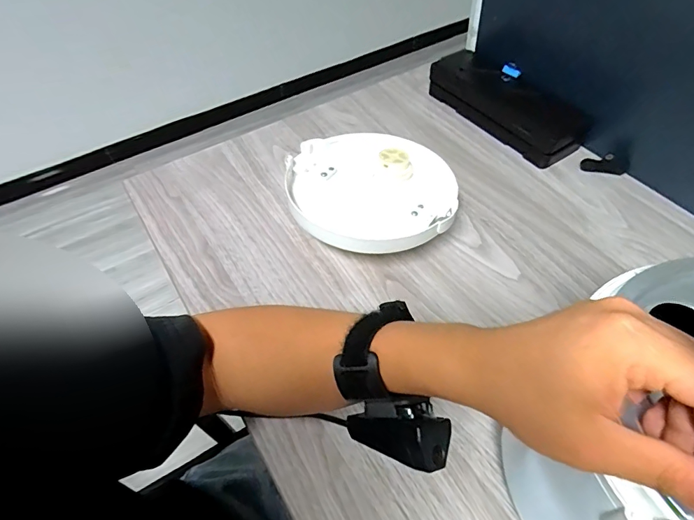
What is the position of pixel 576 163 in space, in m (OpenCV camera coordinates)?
(0.329, -0.139, 0.609)

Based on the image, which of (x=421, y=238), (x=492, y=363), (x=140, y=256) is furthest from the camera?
(x=140, y=256)

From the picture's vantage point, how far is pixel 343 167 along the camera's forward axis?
1.819 ft

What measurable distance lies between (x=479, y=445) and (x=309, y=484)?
6.09 inches

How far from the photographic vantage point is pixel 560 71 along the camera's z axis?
2.089ft

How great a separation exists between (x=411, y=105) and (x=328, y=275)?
36.9 cm

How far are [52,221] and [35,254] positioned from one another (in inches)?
5.96

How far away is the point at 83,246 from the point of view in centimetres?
151.0

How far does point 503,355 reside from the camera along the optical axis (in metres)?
0.21

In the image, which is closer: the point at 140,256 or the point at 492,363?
the point at 492,363

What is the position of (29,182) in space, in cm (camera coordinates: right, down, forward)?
(-120.0, -29.2, 160.5)

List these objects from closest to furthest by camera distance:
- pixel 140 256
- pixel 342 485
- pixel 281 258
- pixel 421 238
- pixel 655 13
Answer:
1. pixel 342 485
2. pixel 421 238
3. pixel 281 258
4. pixel 655 13
5. pixel 140 256

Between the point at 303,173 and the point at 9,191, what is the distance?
1.59 m

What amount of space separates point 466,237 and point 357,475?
0.981 ft

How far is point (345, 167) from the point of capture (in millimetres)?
555

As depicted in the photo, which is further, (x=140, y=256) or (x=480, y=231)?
(x=140, y=256)

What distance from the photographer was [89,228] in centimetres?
155.1

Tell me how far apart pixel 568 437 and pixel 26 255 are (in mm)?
1817

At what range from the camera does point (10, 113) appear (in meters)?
1.12

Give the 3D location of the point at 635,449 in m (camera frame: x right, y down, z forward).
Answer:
(0.119, 0.078, 0.175)

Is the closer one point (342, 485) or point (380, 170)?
point (342, 485)

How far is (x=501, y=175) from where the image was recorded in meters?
0.61

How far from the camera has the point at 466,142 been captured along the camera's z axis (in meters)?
0.65
